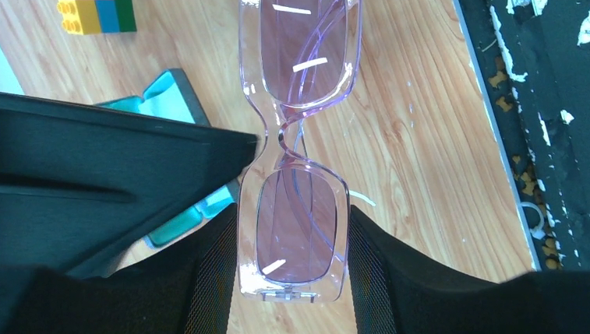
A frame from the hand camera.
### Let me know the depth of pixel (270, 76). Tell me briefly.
The estimated depth of pixel (270, 76) from the camera is 12.5 centimeters.

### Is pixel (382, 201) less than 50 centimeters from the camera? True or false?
true

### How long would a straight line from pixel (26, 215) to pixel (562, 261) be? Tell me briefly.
The Euclidean distance from pixel (26, 215) to pixel (562, 261) measures 27.5 centimeters.

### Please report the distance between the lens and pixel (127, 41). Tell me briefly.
Pixel (127, 41) has a depth from the camera of 38.2 centimeters.

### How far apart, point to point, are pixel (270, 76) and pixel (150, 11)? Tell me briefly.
The distance of pixel (270, 76) from pixel (150, 11) is about 28.8 centimeters.

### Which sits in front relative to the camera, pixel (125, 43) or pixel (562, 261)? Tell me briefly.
Measured from the camera, the closer of pixel (125, 43) and pixel (562, 261) is pixel (562, 261).

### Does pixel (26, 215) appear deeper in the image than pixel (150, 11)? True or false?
false

